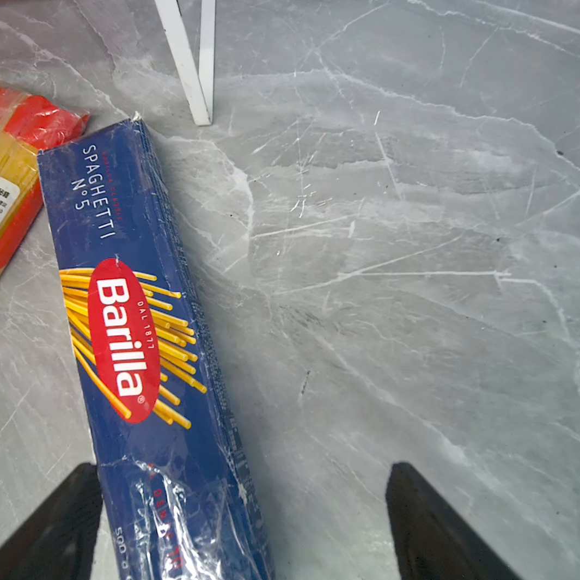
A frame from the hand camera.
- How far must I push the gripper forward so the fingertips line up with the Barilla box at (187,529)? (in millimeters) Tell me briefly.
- 32 mm in the pointing direction.
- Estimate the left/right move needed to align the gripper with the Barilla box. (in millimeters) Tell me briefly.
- 25 mm left, roughly.
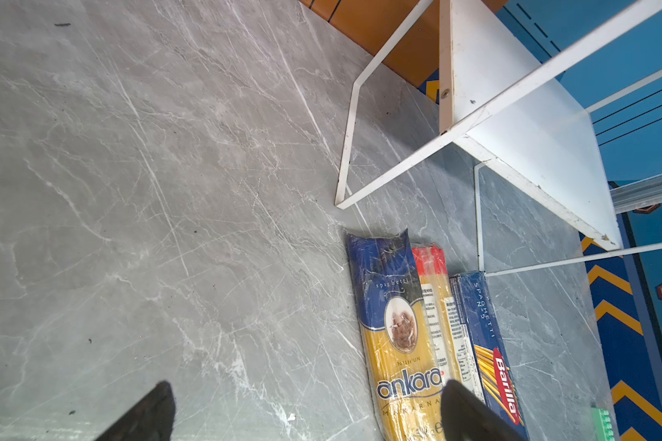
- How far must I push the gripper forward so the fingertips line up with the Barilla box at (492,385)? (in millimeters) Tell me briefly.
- 166 mm in the pointing direction.
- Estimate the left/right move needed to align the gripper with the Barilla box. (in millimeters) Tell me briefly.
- 231 mm right, roughly.
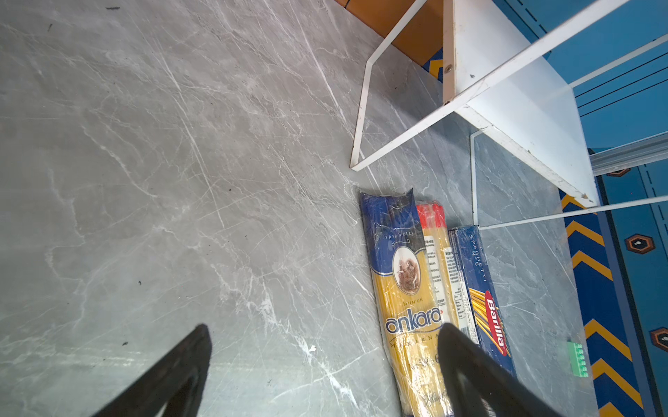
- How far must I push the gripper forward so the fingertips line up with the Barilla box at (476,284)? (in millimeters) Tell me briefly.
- 201 mm in the pointing direction.
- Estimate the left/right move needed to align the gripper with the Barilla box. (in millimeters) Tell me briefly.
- 232 mm right, roughly.
